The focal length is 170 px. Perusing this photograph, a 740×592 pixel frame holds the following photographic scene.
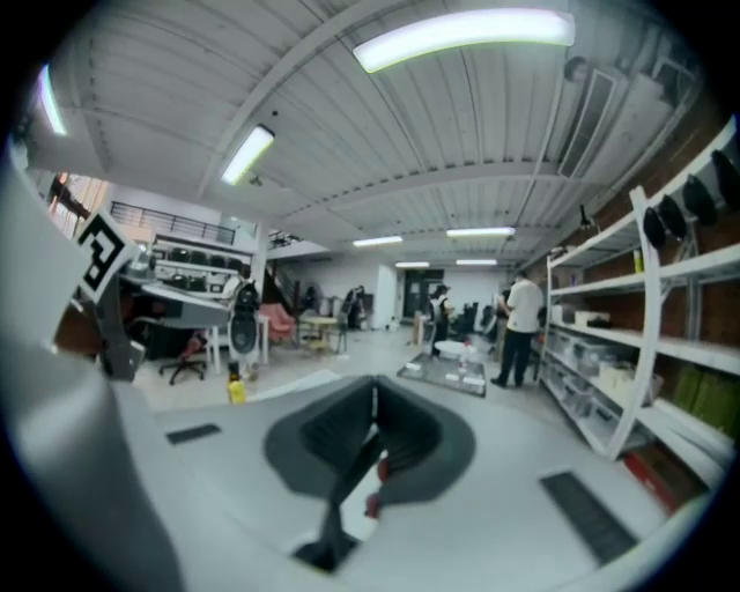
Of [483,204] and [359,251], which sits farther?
[359,251]

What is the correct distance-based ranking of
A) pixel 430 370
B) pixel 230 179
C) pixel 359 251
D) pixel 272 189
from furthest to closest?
pixel 359 251
pixel 272 189
pixel 230 179
pixel 430 370

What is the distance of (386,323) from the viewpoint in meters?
6.461

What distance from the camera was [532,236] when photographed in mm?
2940

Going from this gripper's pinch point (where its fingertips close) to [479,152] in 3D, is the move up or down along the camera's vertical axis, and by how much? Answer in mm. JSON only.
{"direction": "up", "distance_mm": 1701}

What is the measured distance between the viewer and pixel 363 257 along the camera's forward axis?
598.8 centimetres

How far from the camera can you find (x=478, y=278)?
5.817m

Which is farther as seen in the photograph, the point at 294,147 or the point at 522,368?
the point at 522,368

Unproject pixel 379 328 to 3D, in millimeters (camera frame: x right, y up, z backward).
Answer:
(201, -1346, -6283)

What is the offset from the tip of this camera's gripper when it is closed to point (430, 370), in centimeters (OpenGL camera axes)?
(45.6, -57.2, -117.8)

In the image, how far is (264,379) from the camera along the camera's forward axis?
1973 millimetres

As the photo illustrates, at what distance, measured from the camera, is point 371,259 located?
19.353ft

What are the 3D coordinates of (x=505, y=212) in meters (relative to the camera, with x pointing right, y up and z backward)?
(2.489, 1.519, -2.665)

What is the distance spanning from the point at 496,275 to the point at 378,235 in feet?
14.847

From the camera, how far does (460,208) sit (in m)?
2.896

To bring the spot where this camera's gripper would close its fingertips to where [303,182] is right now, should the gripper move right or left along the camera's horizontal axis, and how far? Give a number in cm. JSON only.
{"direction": "left", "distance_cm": 115.1}

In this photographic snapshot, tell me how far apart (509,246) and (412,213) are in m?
3.396

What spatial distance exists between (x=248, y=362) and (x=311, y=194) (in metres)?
2.890

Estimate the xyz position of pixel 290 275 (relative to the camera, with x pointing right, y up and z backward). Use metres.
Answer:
(-3.577, 0.709, -7.009)

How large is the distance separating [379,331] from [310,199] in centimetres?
454.0

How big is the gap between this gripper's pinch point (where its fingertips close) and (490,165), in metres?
2.641

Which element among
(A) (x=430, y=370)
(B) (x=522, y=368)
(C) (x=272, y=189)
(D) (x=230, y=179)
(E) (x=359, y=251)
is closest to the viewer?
(A) (x=430, y=370)

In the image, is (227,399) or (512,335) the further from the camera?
(512,335)

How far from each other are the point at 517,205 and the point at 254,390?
481.4 centimetres

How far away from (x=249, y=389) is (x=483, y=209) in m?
4.596

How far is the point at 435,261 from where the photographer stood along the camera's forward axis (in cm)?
582.8

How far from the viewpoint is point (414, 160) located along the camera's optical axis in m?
1.888
